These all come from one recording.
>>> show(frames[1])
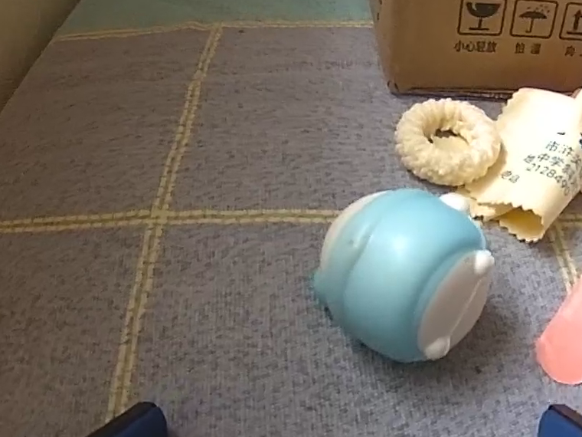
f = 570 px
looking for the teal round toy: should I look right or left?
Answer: Right
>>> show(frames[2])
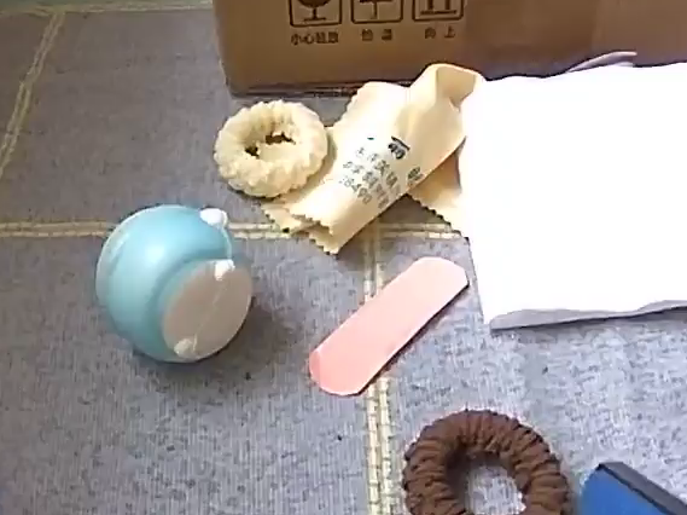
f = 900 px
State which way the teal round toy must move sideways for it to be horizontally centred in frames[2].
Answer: Right
